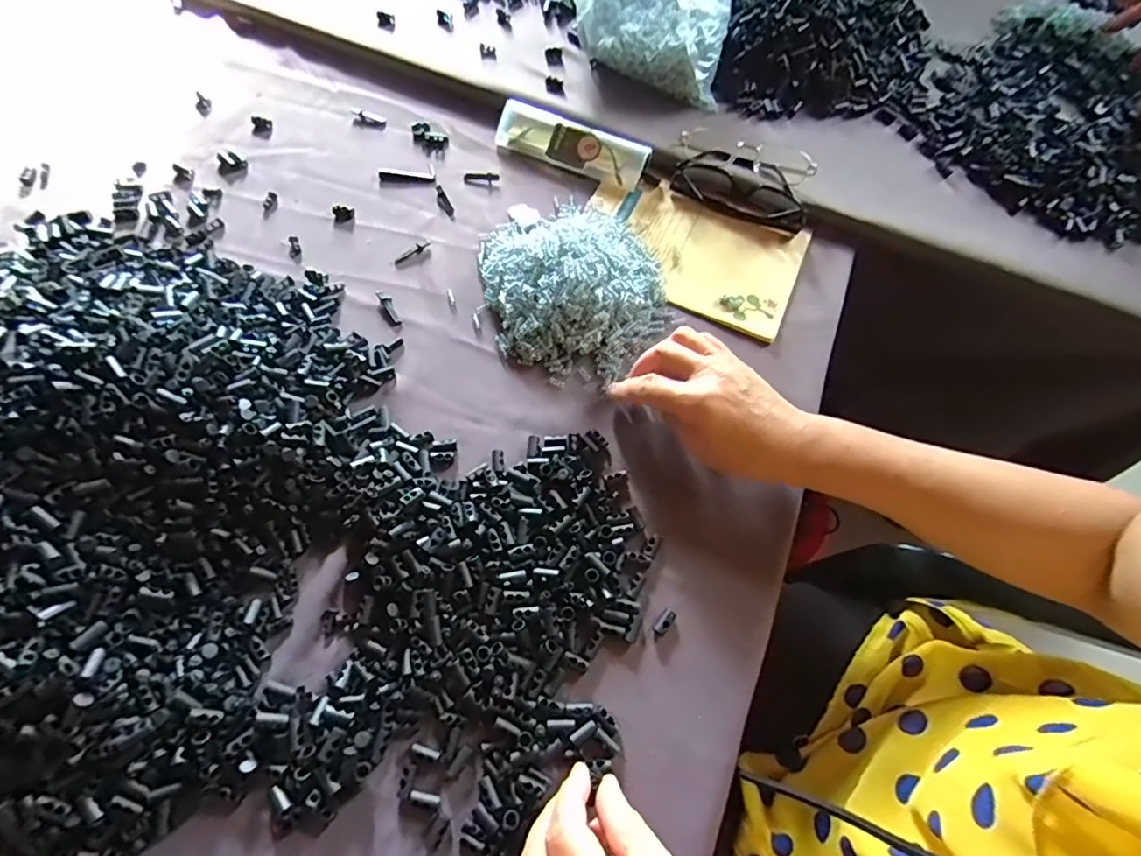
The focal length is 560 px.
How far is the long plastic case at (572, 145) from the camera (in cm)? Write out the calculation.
Edge pixels: (499, 120), (643, 171)
Physical span ≈ 15.2 cm
Apparent span = √((643 − 499)² + (171 − 120)²) = 153 px
Distance = focal length × physical span ÷ apparent span = 560 × 15.2 ÷ 153 = 55.6 cm
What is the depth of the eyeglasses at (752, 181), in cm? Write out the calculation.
Edge pixels: (671, 177), (804, 208)
Physical span ≈ 13.2 cm
Apparent span = √((804 − 671)² + (208 − 177)²) = 137 px
Distance = focal length × physical span ÷ apparent span = 560 × 13.2 ÷ 137 = 54.0 cm
